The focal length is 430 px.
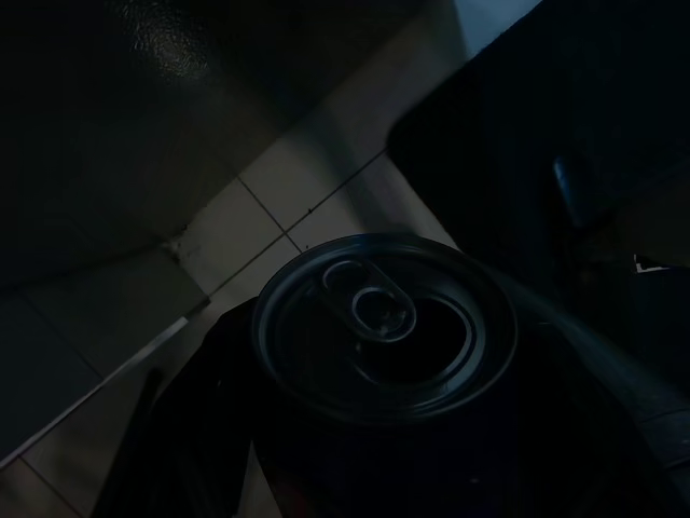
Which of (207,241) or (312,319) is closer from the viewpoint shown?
(312,319)

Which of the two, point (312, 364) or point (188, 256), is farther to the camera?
point (188, 256)

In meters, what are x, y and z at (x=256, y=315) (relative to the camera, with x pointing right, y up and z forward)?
(-0.016, -0.010, 0.079)

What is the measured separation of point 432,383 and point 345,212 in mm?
525

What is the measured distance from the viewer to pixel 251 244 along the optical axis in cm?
61.2

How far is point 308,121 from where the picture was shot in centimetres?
56.1

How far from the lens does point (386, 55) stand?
537 mm

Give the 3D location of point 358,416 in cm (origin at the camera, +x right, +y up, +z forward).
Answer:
(0.2, -2.4, 6.6)

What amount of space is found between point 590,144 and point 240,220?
0.478m

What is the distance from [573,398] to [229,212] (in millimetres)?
581

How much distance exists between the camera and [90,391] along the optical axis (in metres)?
0.363

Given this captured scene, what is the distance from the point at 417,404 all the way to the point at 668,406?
11.2 cm

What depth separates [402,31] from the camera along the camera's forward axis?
53.0 cm

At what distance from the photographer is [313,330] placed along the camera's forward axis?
0.256ft

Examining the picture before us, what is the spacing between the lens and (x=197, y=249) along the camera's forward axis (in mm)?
621

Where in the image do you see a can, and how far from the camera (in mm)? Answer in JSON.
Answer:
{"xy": [383, 325], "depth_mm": 77}

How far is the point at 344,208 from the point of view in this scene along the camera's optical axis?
1.926ft
